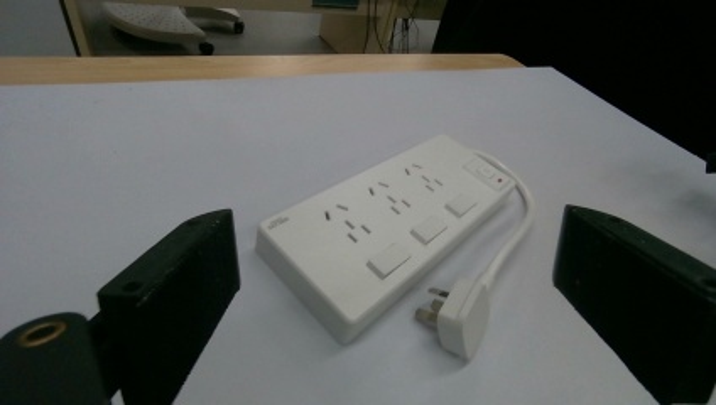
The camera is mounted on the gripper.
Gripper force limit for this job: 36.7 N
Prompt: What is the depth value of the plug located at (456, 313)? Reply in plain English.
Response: The distance from the camera to the plug located at (456, 313) comes out to 20.2 centimetres.

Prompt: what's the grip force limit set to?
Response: The grip force limit is set to 36.7 N.

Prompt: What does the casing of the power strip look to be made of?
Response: White plastic

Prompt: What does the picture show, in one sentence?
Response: A gripper's view of a white power strip and its attached plug resting on a white tabletop.

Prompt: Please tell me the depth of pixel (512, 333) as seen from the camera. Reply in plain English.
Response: Relative to the camera, pixel (512, 333) sits at a depth of 23.9 centimetres.

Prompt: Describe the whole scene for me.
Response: A white power strip with its cord and plug lies on a white surface, between two black gripper fingers. Behind it is a light wood edge, with part of a wheeled base and some cables in the background.

